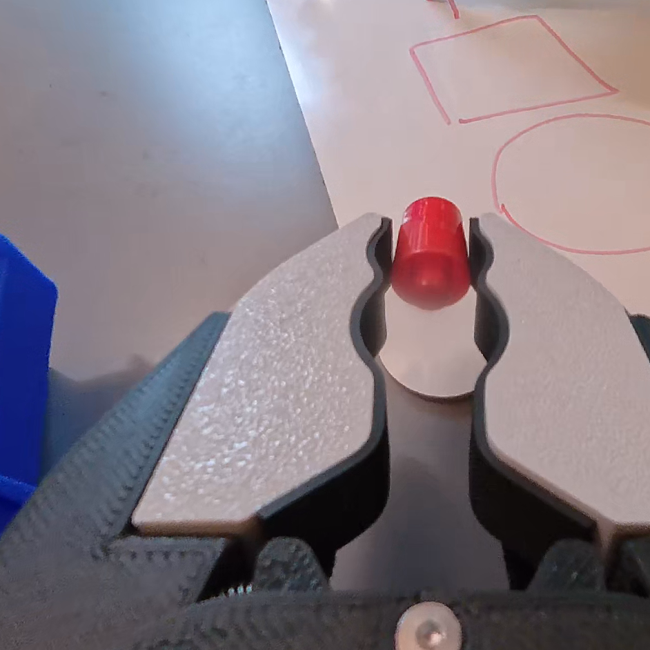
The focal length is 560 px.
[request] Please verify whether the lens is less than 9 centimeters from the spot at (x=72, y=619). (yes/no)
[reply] Yes.
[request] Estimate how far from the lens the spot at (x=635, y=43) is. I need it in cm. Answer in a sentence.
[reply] The spot at (x=635, y=43) is at a depth of 21.5 centimeters.
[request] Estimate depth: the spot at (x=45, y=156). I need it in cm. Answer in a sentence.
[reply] The camera sees the spot at (x=45, y=156) at a depth of 26.0 centimeters.
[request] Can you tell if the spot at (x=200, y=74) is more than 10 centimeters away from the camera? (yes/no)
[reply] Yes.
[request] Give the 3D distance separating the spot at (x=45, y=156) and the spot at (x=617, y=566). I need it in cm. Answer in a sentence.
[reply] The spot at (x=617, y=566) lies at a distance from the spot at (x=45, y=156) of about 26.9 centimeters.
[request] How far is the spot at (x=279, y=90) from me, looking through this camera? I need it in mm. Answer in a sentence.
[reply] The estimated depth of the spot at (x=279, y=90) from the camera is 250 millimeters.
